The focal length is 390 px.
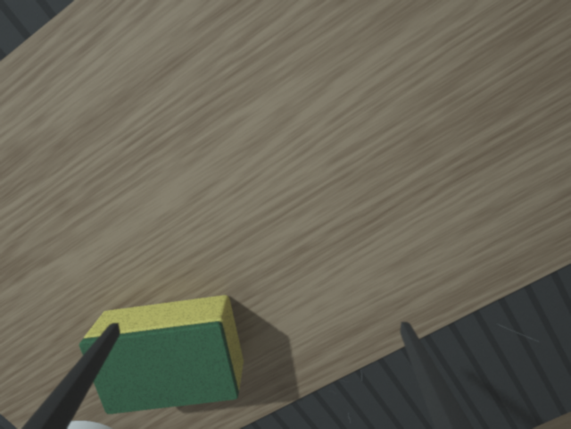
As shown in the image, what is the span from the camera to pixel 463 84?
0.789ft

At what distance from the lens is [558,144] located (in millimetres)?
253

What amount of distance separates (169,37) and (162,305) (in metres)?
0.185

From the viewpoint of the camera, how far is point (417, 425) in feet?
1.102

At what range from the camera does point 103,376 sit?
0.267 metres

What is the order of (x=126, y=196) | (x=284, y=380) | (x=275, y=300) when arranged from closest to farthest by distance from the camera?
(x=126, y=196) < (x=275, y=300) < (x=284, y=380)

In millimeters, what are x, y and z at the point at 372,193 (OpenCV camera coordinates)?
(60, -14, 264)

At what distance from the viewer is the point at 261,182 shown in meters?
0.262

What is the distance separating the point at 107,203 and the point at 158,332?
0.310ft

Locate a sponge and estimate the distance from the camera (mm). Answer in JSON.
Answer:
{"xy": [169, 356], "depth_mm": 261}

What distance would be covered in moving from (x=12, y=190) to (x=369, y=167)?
244 millimetres

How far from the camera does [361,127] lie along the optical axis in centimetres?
24.9

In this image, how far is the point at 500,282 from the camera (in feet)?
0.941

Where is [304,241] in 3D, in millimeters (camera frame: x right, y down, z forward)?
(14, 20, 276)

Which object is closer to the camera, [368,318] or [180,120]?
[180,120]

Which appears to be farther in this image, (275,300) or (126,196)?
(275,300)

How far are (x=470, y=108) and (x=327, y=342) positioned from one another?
0.198 metres

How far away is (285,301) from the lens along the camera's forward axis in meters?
0.292
